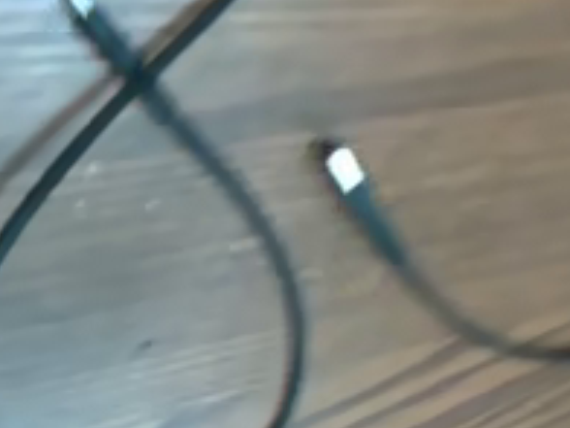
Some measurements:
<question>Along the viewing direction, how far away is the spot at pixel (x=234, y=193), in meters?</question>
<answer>The depth is 0.283 m.</answer>
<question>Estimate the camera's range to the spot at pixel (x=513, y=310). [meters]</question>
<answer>Estimated at 0.330 m.</answer>
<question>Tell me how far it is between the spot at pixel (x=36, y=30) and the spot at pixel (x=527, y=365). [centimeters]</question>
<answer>It comes to 20.3 cm.</answer>
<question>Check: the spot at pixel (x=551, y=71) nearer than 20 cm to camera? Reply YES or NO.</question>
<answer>NO.</answer>
